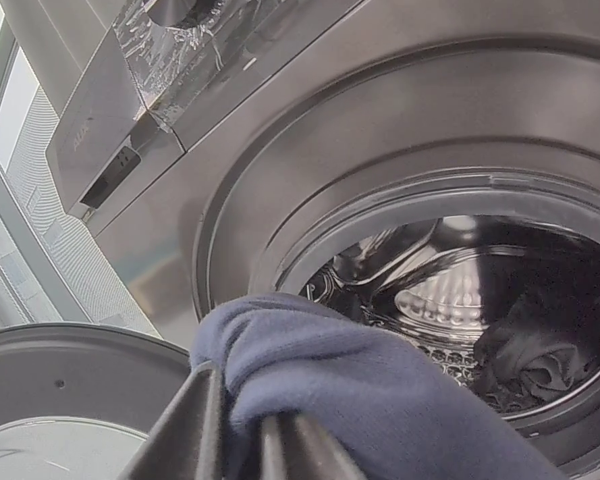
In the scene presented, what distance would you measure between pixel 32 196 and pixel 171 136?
2.379m

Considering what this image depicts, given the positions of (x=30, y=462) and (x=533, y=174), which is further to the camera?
(x=30, y=462)

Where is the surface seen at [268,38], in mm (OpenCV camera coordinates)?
(-14, -107, 167)

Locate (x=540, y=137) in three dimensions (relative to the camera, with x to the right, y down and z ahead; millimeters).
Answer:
(122, -46, 156)

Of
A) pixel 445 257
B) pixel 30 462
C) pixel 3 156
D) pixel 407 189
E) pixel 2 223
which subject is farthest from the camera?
pixel 2 223

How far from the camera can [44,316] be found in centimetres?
241.6

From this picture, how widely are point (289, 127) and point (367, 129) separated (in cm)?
4.6

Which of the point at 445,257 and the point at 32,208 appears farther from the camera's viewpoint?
the point at 32,208

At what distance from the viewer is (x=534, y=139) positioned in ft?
0.517

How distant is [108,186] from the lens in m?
0.288

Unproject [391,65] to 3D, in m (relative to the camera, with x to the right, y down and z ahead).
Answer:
(0.048, -0.084, 0.159)

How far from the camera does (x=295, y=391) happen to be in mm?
81

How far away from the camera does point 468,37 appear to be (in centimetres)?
13.9

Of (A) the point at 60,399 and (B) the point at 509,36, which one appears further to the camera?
(A) the point at 60,399

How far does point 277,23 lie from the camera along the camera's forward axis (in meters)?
0.161

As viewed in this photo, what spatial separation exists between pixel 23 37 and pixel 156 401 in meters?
1.370

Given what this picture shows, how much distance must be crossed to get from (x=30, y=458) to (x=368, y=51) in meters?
0.406

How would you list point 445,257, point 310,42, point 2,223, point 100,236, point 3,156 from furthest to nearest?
point 2,223 → point 3,156 → point 445,257 → point 100,236 → point 310,42

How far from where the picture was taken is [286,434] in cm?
7.7

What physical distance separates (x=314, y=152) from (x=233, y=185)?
65 mm

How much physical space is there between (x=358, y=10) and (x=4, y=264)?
3.544 m

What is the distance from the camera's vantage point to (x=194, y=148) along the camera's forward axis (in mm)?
228

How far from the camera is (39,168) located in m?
1.688
